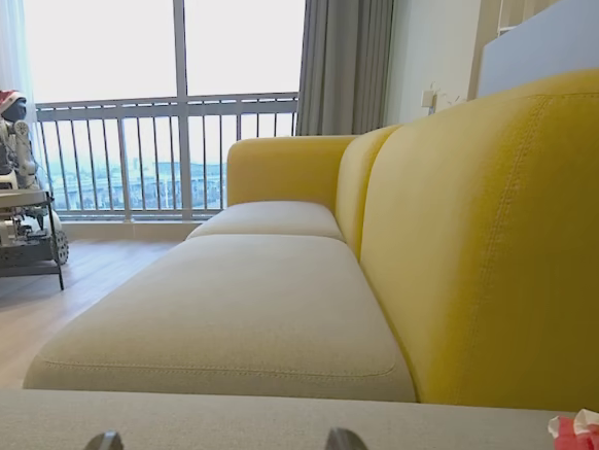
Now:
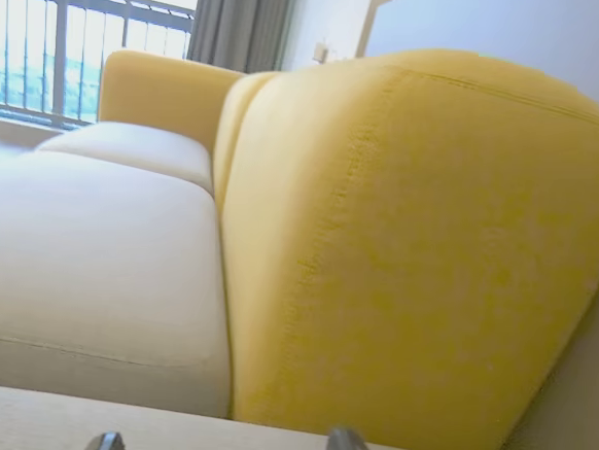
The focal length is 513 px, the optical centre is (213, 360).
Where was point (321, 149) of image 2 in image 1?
[479, 171]
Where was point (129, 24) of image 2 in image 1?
[241, 119]
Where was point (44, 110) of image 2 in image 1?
[176, 208]
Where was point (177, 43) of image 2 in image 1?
[286, 125]
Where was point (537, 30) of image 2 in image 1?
out of view
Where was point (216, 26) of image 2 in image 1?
[320, 101]
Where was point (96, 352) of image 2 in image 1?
[301, 373]
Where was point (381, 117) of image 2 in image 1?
[532, 134]
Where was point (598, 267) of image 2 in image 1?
out of view
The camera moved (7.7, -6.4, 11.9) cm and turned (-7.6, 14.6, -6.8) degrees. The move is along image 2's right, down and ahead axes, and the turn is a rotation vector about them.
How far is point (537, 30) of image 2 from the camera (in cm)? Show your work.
Same point in image 1: out of view, so can't triangulate
Depth ≈ 68.0 cm
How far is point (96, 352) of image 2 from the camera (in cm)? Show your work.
Same point in image 1: (301, 373)
Lens distortion: small
Without the rotation = (301, 373) rotated by (7.6, -14.6, 6.8) degrees = (171, 307)
Shift in x = 171 − 96 = 75 px
Pixels from centre = 171 − 213 = -42 px
Depth = (focal length × move right − pixels from centre × move ahead) ÷ shift = (513 × 7.7 − (-42) × 11.9) ÷ 75 = (3950.1 − (-499.8)) ÷ 75 = 4449.9 ÷ 75 = 59.3 cm
